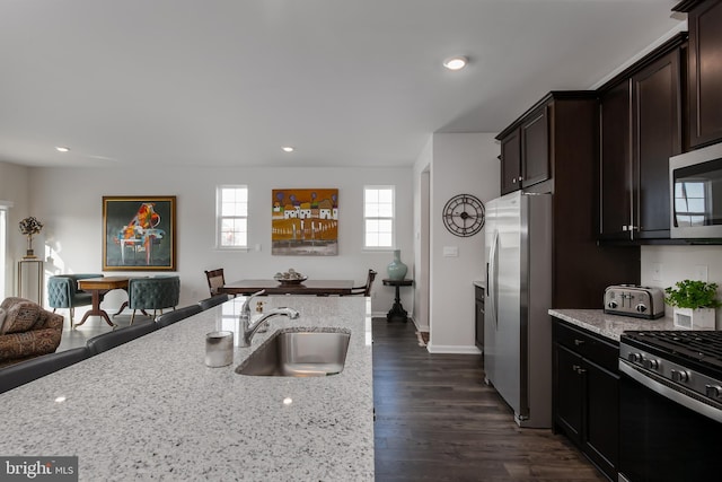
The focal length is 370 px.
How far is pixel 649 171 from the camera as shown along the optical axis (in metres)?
2.11

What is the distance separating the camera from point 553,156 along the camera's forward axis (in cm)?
261

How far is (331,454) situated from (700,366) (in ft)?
4.68

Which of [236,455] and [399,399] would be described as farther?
[399,399]

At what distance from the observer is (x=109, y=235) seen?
6469mm

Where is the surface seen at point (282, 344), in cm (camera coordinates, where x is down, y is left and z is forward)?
(50, 38, 179)

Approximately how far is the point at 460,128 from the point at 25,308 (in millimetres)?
4197

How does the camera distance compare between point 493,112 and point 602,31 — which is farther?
point 493,112

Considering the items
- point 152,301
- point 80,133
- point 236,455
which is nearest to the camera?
point 236,455

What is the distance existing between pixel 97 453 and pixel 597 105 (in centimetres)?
314

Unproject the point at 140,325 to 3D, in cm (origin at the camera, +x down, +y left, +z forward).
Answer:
(41, 106, 178)

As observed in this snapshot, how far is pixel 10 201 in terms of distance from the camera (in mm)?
6145

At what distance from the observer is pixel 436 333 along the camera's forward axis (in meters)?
4.27

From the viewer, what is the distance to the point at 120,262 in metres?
6.46

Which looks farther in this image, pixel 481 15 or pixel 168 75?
pixel 168 75

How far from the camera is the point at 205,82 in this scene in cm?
304

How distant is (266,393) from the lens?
1020 millimetres

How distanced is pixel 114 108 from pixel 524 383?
4.36 metres

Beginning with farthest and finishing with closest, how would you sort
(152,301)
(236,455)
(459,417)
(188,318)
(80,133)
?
1. (152,301)
2. (80,133)
3. (459,417)
4. (188,318)
5. (236,455)

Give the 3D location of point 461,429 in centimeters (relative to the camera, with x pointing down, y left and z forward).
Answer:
(128, -69, 254)

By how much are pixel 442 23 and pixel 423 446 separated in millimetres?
2583

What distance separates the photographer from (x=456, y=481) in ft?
6.55

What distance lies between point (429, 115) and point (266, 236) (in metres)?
3.72
